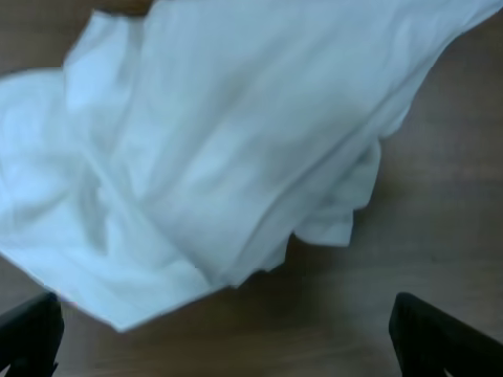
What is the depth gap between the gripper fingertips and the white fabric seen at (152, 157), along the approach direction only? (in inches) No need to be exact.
Around 6 in.
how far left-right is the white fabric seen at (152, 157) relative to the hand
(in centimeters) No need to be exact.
5 cm to the left.
